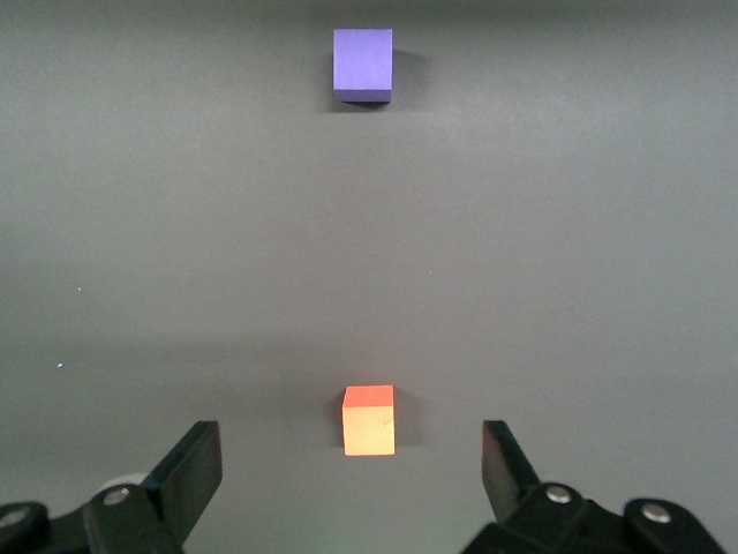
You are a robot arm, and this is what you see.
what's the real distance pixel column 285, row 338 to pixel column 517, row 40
about 45.2 cm

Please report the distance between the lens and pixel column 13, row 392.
about 60.1 cm

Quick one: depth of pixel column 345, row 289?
about 56.3 cm

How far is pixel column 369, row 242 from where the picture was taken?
about 55.2 cm

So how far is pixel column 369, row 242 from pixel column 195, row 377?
about 29.3 cm

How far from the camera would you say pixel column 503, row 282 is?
about 55.5 cm

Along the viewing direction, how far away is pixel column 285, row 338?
about 57.6 cm

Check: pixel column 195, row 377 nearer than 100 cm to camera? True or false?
true

